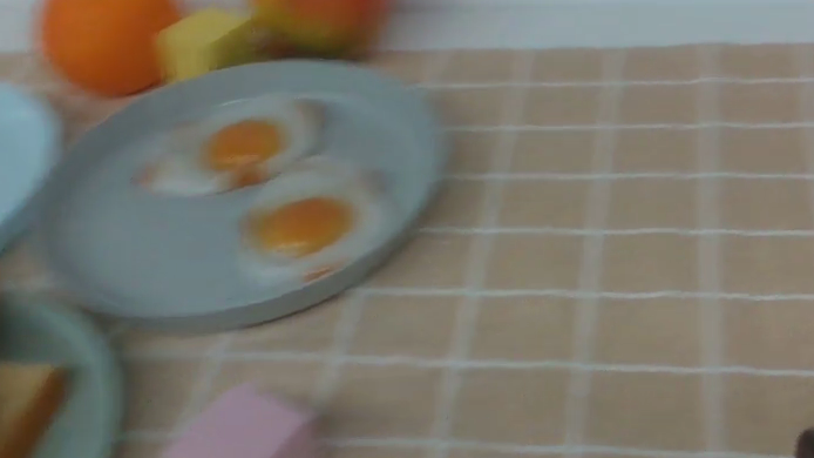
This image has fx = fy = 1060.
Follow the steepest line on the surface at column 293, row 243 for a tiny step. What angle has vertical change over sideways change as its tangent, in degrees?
6°

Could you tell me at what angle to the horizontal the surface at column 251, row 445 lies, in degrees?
1°

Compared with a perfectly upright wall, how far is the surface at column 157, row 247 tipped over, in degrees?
89°

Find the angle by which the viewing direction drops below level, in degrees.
39°

